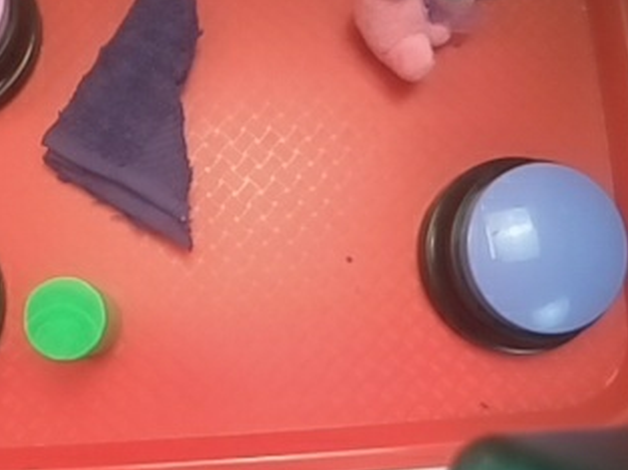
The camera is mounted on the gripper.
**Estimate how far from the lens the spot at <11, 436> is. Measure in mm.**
262 mm

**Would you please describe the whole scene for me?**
The photo looks down on a reddish-orange tray with a woven-looking texture on its surface. On it are a dark blue folded cloth, a small green cup-like object, a large blue dome on a black base, and part of a pink soft toy at the top. Parts of other dark, rounded objects show at the left edge, and something dark is at the bottom right.

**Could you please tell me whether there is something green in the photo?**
Yes, there is something green in the photo.

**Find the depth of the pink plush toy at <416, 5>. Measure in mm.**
304 mm

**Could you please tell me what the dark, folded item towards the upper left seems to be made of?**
Fabric, perhaps terry cloth.

